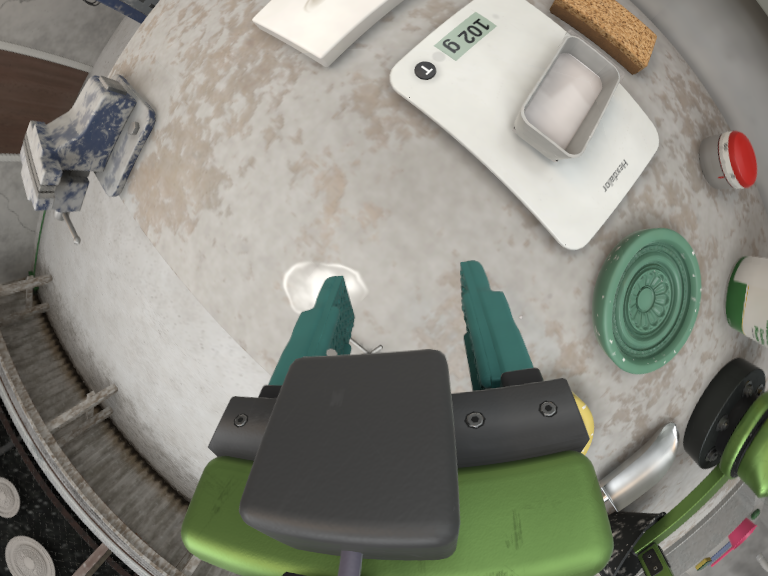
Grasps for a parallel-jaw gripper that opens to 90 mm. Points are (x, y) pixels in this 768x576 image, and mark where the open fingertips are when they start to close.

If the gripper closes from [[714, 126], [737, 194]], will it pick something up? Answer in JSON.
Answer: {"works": true}

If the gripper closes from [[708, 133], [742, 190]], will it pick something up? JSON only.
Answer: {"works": true}

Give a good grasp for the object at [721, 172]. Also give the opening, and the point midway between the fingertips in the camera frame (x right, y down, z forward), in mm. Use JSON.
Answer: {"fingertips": [[718, 124], [734, 198]], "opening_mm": 83, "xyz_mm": [370, -137, 153]}

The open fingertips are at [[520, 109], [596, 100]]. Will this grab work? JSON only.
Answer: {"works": false, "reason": "too_narrow"}

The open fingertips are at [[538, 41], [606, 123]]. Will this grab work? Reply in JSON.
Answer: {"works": true}

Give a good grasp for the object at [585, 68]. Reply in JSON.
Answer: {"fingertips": [[521, 76], [596, 133]]}

